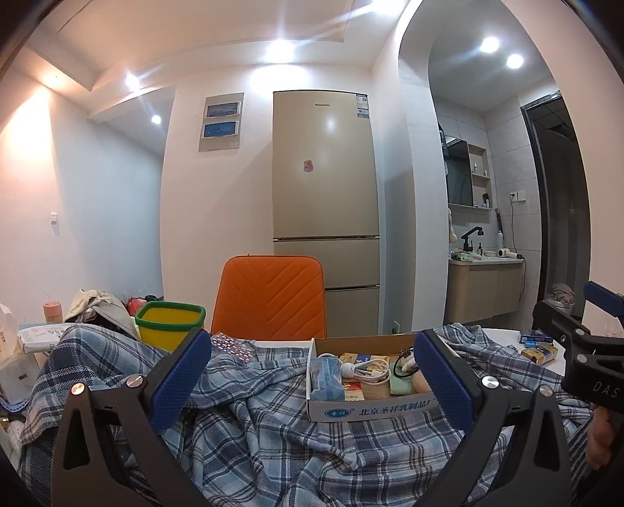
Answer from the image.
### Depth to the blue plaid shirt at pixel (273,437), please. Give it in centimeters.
21.1 cm

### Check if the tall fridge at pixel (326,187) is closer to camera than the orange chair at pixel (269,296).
no

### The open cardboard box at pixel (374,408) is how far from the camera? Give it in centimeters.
24.2 cm

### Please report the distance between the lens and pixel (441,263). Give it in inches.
49.2 in

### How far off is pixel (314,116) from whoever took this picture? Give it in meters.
1.060 m

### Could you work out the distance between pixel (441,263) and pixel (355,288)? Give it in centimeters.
56.5 cm

